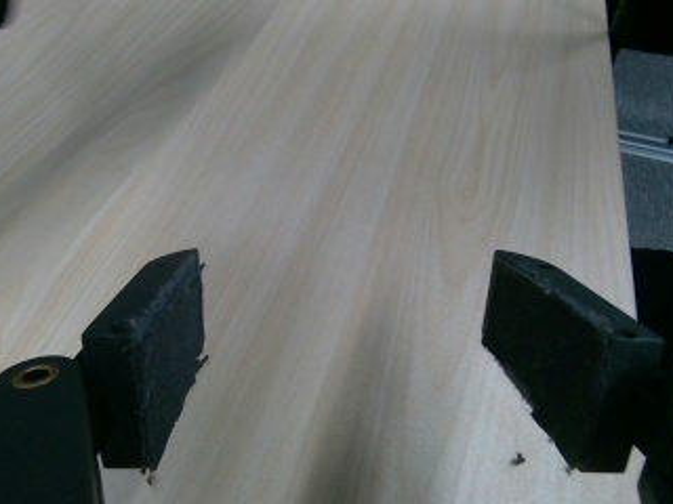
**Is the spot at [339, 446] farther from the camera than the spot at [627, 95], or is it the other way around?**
the spot at [627, 95]

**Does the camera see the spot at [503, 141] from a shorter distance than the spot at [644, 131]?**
yes

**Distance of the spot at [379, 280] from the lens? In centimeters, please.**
19.0 cm

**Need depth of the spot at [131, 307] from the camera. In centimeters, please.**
7.4 cm

